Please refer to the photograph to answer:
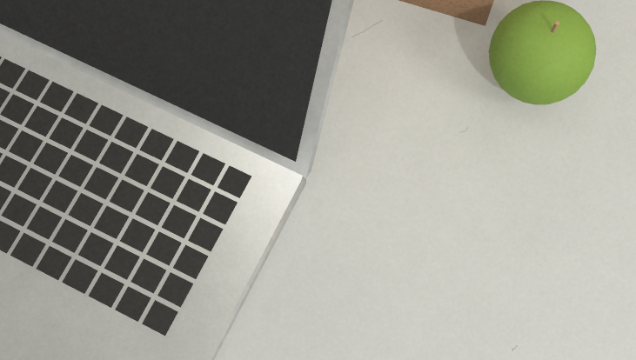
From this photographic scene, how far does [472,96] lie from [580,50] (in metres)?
0.079

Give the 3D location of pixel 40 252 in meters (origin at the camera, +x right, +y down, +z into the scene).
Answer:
(-0.172, 0.045, 0.493)

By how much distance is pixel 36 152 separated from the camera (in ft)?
1.680

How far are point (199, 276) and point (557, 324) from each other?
0.721 feet

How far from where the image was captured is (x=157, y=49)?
48.1cm

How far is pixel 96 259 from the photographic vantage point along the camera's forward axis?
0.490m

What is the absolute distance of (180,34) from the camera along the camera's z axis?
46.4cm

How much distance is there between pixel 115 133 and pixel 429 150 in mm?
204

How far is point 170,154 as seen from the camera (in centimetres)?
50.7

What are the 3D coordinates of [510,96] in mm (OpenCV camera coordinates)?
(127, -55, 522)

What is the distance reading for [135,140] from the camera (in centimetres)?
51.1

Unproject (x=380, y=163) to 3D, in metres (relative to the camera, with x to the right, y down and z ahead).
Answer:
(0.041, -0.010, 0.513)

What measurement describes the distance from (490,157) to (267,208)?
0.483 feet

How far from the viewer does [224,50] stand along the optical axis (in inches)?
18.02

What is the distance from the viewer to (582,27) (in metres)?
0.474

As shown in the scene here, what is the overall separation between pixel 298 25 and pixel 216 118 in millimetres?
104

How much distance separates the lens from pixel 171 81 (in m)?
0.494
